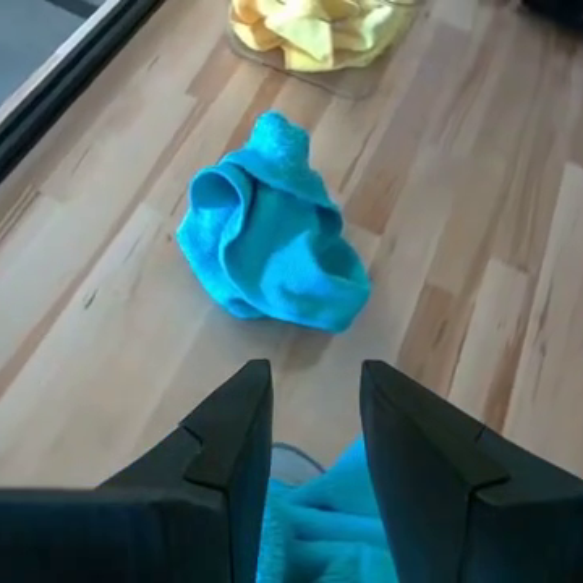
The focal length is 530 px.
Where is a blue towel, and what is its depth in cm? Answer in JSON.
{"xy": [268, 251], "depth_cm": 34.1}
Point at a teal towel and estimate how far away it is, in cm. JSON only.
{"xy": [323, 536], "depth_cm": 23.6}
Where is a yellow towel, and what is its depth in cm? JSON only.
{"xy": [329, 33], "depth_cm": 43.2}
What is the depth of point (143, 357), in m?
0.353
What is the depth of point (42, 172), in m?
0.399
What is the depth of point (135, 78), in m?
0.452
